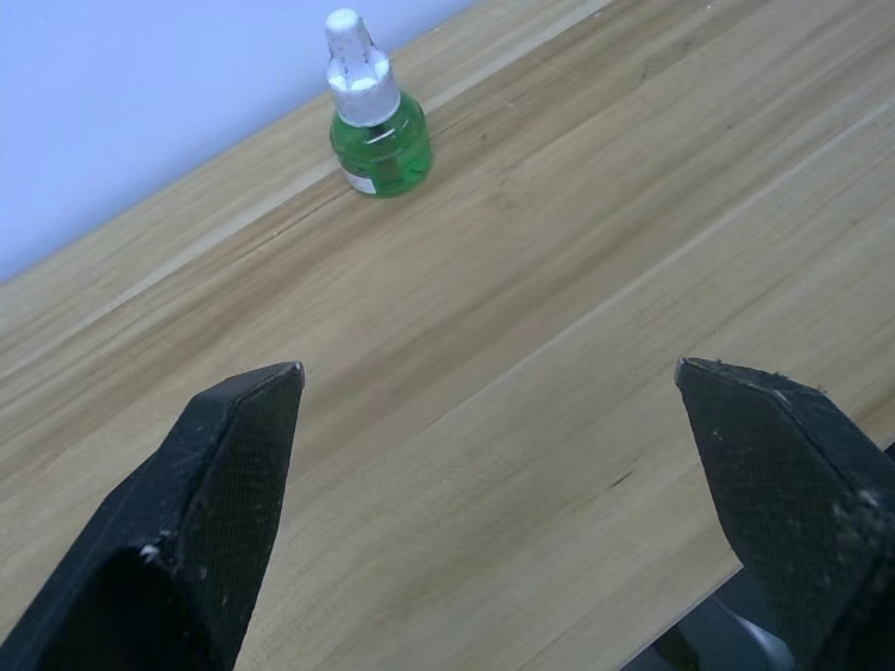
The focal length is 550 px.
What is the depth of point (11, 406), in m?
0.270
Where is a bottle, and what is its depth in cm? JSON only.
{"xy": [378, 133], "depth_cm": 24.1}
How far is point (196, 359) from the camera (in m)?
0.261
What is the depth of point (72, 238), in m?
0.279
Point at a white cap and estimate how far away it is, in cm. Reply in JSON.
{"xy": [361, 77], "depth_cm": 22.3}
